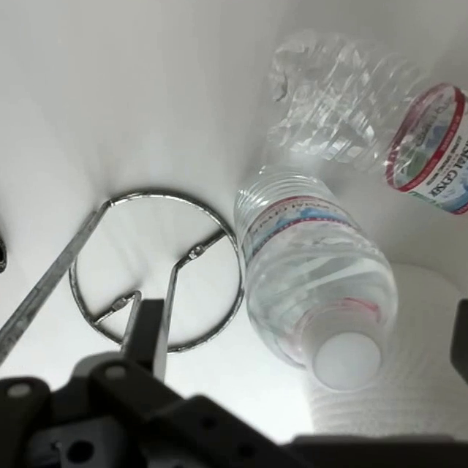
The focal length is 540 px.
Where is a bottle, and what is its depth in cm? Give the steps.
Position in the image: (363, 114)
Edge pixels: (396, 189), (437, 83)
Span in pixels = sqrt((437 - 396)^2 + (189 - 83)^2) = 114 px
Physical span: about 6.5 cm
Distance = focal length * physical span / span in pixels = 540 * 6.5 / 114 = 30.8 cm
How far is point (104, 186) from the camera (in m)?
0.377
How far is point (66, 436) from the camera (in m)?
0.111
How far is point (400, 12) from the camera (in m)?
0.335
